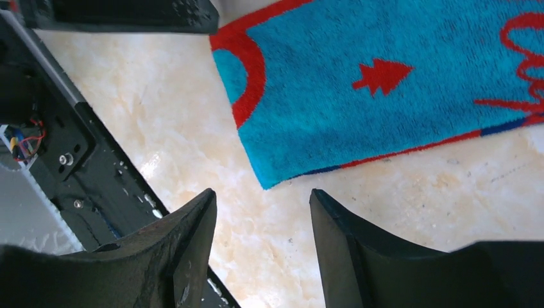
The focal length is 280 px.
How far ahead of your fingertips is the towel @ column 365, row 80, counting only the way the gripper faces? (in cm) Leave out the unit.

8

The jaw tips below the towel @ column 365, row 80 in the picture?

yes

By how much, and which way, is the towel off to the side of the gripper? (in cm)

7 right

